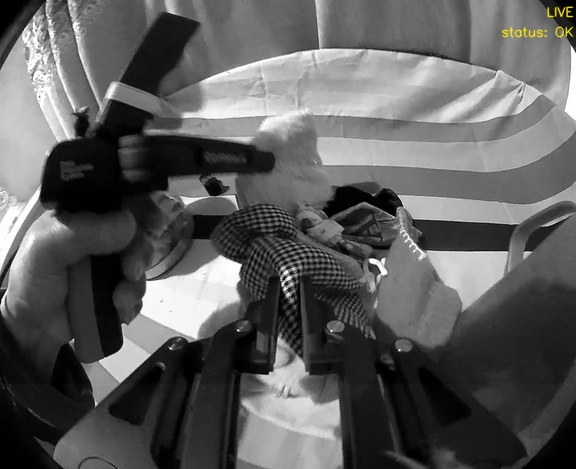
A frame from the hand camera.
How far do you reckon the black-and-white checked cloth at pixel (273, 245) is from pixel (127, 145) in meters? about 0.099 m
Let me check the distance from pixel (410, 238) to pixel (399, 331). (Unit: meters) about 0.066 m
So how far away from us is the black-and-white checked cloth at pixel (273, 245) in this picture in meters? about 0.136 m
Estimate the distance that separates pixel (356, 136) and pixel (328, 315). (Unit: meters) about 0.330 m
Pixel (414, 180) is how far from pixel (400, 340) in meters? about 0.263 m
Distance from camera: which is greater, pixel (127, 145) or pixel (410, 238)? pixel (410, 238)
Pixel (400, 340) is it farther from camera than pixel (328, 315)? nope
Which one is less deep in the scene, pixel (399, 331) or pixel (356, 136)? pixel (399, 331)
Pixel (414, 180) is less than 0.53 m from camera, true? yep
